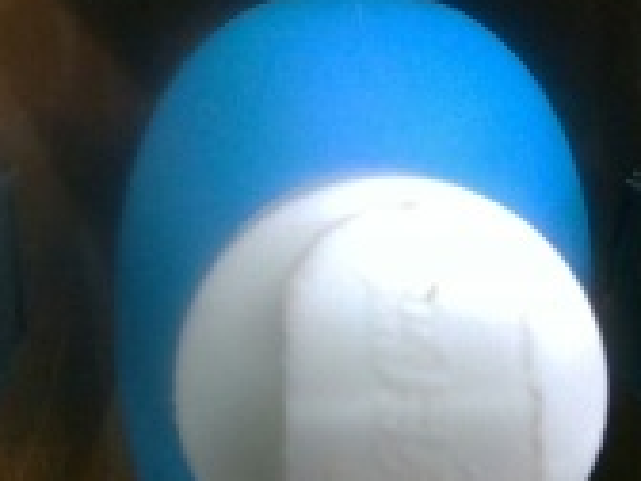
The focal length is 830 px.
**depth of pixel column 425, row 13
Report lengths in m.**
0.080 m.

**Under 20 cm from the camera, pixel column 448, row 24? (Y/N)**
Y.

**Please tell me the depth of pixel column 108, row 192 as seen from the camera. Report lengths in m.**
0.170 m.

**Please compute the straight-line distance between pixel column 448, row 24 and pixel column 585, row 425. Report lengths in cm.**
4.2 cm.

